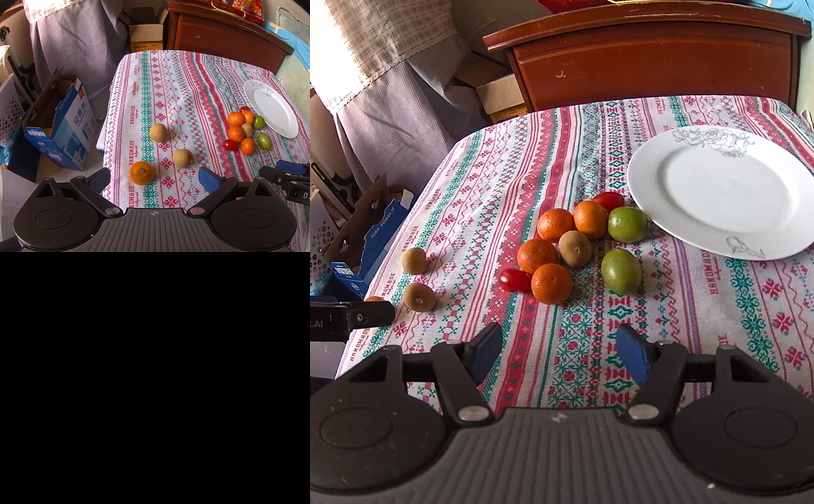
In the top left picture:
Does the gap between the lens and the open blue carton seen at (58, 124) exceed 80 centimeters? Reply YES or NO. NO
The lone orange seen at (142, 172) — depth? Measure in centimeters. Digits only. 16.8
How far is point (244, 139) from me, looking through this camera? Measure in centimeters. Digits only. 21.4
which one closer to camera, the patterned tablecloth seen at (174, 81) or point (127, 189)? point (127, 189)
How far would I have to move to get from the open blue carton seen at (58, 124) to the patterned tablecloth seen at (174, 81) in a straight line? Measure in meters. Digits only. 0.323
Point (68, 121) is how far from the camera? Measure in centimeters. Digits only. 38.7
